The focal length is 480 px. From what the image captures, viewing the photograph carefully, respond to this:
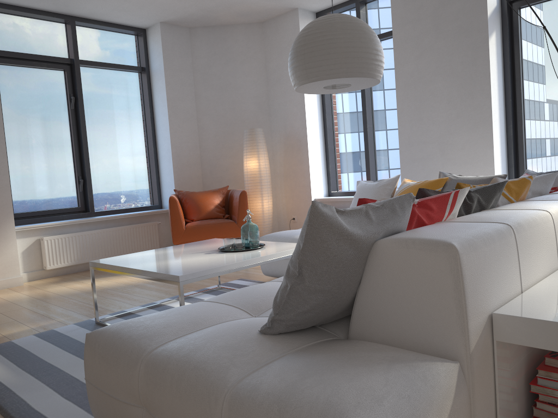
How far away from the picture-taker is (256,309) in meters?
1.91

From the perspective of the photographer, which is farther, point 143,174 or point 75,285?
point 143,174

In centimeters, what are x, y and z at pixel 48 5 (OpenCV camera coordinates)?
(-256, -226, 536)

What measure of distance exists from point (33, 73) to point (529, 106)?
5.35m

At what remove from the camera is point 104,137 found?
6.13 metres

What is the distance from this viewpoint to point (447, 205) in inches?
72.3

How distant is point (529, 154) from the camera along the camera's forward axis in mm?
4773

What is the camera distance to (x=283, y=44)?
6.28 meters

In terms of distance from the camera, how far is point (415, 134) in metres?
5.10

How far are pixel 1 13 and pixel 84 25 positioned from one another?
0.91 metres

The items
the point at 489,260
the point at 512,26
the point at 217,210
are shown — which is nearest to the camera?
the point at 489,260

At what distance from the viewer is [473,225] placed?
1.54 m

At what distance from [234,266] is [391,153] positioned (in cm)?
360

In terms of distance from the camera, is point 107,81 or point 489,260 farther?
point 107,81

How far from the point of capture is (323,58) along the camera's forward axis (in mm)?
2766

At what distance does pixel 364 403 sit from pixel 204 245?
2711 millimetres

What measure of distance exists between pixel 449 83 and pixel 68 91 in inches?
170

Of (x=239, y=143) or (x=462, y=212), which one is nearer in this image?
(x=462, y=212)

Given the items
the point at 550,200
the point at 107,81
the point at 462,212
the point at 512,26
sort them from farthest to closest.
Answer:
the point at 107,81 → the point at 512,26 → the point at 550,200 → the point at 462,212

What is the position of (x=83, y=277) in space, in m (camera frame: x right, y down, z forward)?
(-2.09, 0.74, 5.16)

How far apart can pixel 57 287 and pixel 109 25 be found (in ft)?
11.0

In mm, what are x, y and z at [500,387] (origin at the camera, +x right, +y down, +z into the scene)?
(638, 516, 1392)

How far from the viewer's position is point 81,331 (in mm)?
3152
